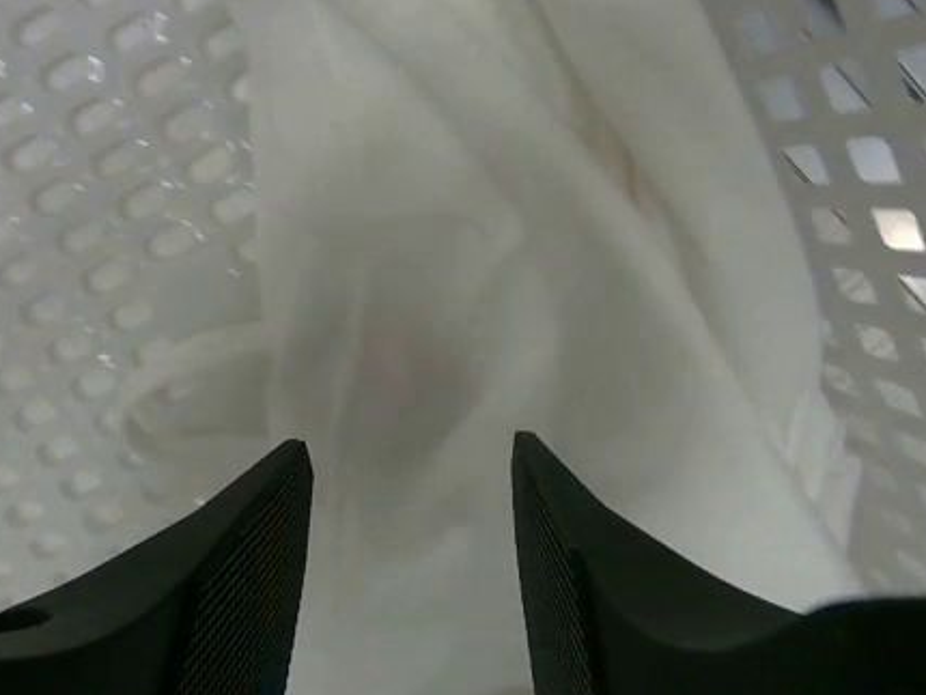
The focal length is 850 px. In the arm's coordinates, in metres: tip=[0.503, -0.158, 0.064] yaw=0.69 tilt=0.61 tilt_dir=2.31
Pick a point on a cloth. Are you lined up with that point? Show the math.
Cloth: at (526, 224)
Spot straight below the gripper: (418, 398)
Gap right in the picture ~ 0.022 m
Gap up in the picture ~ 0.038 m
Picture right, in the arm's axes = (cos(yaw), sin(yaw)) = (cos(0.69), sin(0.69)) = (0.771, 0.637)
Picture up, in the arm's axes = (-sin(yaw), cos(yaw)) = (-0.637, 0.771)
Move = gap right * picture right + gap up * picture up = 0.022 * (0.771, 0.637) + 0.038 * (-0.637, 0.771) = (-0.007, 0.043) m
New position = tip + move = (0.503, -0.158) + (-0.007, 0.043) = (0.496, -0.115) m
Distance to move = sqrt((-0.007)**2 + 0.043**2) = 0.044 m
Lined up (within 0.02 m)? 0.044 >= 0.02, so no
